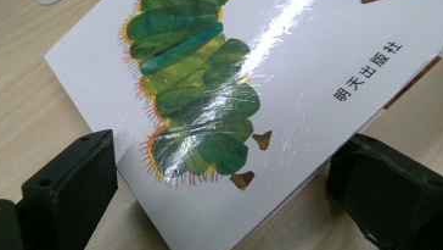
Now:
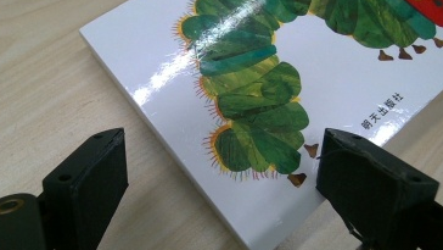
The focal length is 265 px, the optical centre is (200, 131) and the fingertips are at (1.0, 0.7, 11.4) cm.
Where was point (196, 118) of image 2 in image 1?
[134, 122]
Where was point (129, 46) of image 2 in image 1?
[82, 64]
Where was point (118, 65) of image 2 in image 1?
[71, 83]
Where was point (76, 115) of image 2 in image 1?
[40, 137]
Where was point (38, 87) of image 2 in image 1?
[11, 115]
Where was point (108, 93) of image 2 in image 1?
[70, 112]
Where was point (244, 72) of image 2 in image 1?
[185, 62]
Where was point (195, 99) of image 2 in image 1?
[134, 102]
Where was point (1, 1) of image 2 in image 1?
out of view
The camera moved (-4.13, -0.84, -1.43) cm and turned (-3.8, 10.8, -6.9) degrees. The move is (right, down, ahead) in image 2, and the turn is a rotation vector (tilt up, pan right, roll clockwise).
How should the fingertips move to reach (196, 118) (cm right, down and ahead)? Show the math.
In image 1: (134, 122)
Lens distortion: small
Corrected for the turn = (134, 122) rotated by (3.8, -10.8, 6.9) degrees = (80, 91)
Parallax in x = 80 - 196 = -116 px
Pixels from centre = 80 - 200 = -120 px
Depth = (focal length × move right - pixels from centre × move ahead) / parallax = (265 × (-4.13) - (-120) × (-1.43)) / (-116) = (-1094.45 - 171.6) / (-116) = -1266.05 / (-116) = 10.9 cm
Right of the camera = (x - centre x) × depth / focal length = (196 - 200) × 10.9 / 265 = -0.2 cm
Down from the camera = (y - centre y) × depth / focal length = (118 - 131) × 10.9 / 265 = -0.5 cm
From the fingertips = (right, down, depth) - fingertips = (-0.2, -0.5, 10.9) - (1.0, 0.7, 11.4) = (-1.2, -1.2, -0.5) cm
Between the fingers? maybe
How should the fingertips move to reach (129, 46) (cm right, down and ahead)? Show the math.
In image 1: (82, 64)
Lens distortion: small
Corrected for the turn = (82, 64) rotated by (3.8, -10.8, 6.9) degrees = (24, 17)
Parallax in x = 24 - 129 = -105 px
Pixels from centre = 24 - 200 = -176 px
Depth = (focal length × move right - pixels from centre × move ahead) / parallax = (265 × (-4.13) - (-176) × (-1.43)) / (-105) = (-1094.45 - 251.68) / (-105) = -1346.13 / (-105) = 12.8 cm
Right of the camera = (x - centre x) × depth / focal length = (129 - 200) × 12.8 / 265 = -3.4 cm
Down from the camera = (y - centre y) × depth / focal length = (46 - 131) × 12.8 / 265 = -4.1 cm
From the fingertips = (right, down, depth) - fingertips = (-3.4, -4.1, 12.8) - (1.0, 0.7, 11.4) = (-4.4, -4.8, 1.4) cm
Between the fingers? no
